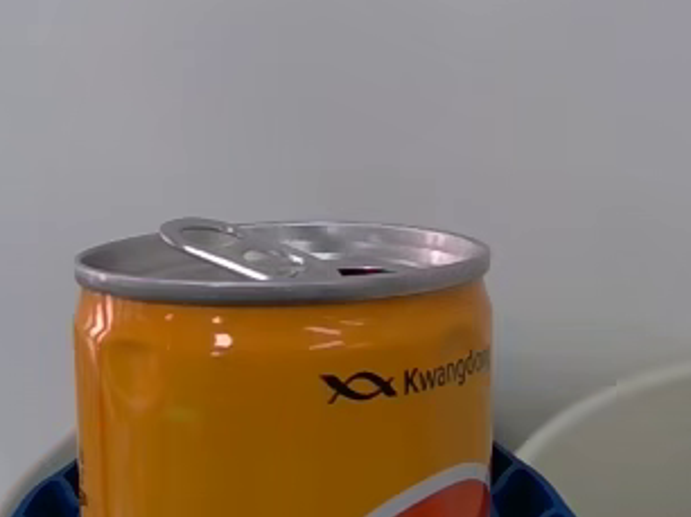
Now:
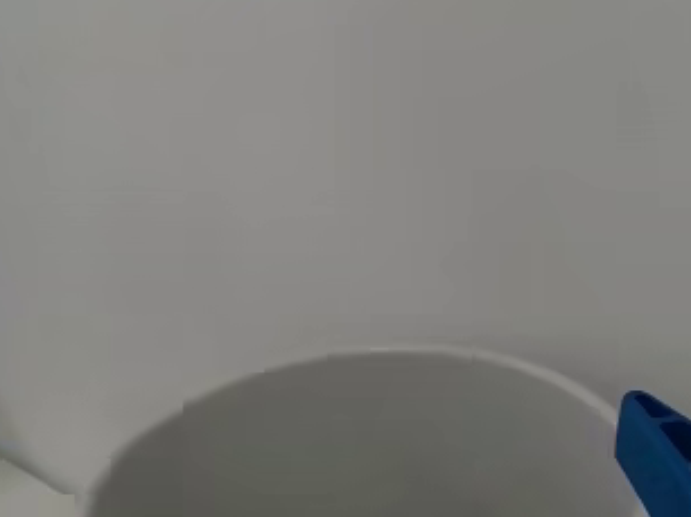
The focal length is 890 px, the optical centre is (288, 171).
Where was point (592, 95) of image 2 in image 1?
[414, 112]
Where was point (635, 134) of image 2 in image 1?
[456, 144]
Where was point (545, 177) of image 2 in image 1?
[382, 190]
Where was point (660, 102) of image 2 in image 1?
[473, 113]
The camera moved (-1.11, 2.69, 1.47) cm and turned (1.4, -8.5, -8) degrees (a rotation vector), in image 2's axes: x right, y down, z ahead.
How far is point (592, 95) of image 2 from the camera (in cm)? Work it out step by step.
In image 1: (414, 112)
Lens distortion: small
Without the rotation = (414, 112) rotated by (-1.4, 8.5, 8) degrees = (558, 160)
Parallax in y = 160 - 95 = 65 px
Pixels from centre = 160 - 171 = -11 px
Depth = (focal length * move down - pixels from centre * move ahead) / parallax = (890 * 2.69 - (-11) * 1.47) / 65 = (2394.1 - (-16.17)) / 65 = 2410.27 / 65 = 37.1 cm
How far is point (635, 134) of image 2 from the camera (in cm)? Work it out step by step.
In image 1: (456, 144)
Lens distortion: small
Without the rotation = (456, 144) rotated by (-1.4, 8.5, 8) degrees = (598, 199)
Parallax in y = 199 - 134 = 65 px
Pixels from centre = 199 - 171 = 28 px
Depth = (focal length * move down - pixels from centre * move ahead) / parallax = (890 * 2.69 - 28 * 1.47) / 65 = (2394.1 - 41.16) / 65 = 2352.94 / 65 = 36.2 cm
